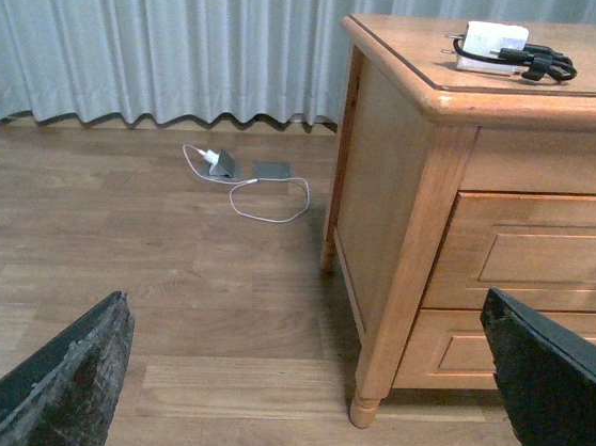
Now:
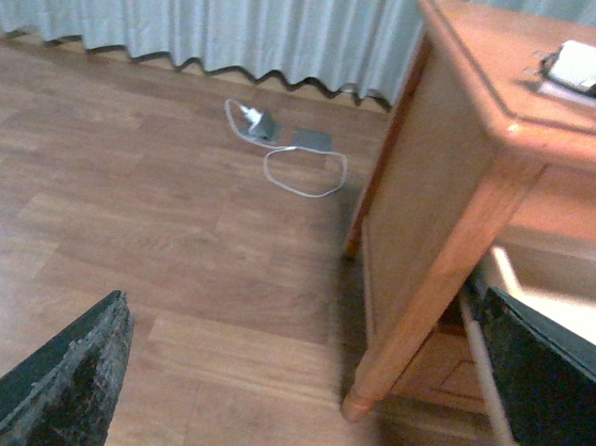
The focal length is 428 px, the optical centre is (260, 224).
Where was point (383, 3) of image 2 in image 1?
[314, 36]
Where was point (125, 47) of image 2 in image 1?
[76, 114]
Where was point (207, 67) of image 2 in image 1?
[159, 120]
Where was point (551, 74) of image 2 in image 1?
[464, 50]
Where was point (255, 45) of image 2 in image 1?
[202, 92]
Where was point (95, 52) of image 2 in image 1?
[47, 124]
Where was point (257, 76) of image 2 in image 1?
[209, 121]
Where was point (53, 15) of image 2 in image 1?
[0, 94]
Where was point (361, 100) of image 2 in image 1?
[311, 127]
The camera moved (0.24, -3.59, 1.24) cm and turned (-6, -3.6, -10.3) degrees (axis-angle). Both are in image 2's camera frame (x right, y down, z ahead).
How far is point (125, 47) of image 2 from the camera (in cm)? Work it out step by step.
Match in image 1: (76, 114)
Lens distortion: small
Without the rotation = (76, 114) rotated by (6, 3.6, 10.3) degrees = (128, 39)
Shift in y = 39 − 47 = -8 px, too small to triangulate
Depth by eye ≈ 164.3 cm
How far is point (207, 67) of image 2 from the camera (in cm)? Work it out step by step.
Match in image 1: (159, 120)
Lens distortion: small
Without the rotation = (159, 120) rotated by (6, 3.6, 10.3) degrees = (209, 58)
Shift in y = 58 − 67 = -9 px, too small to triangulate
Depth by eye ≈ 161.1 cm
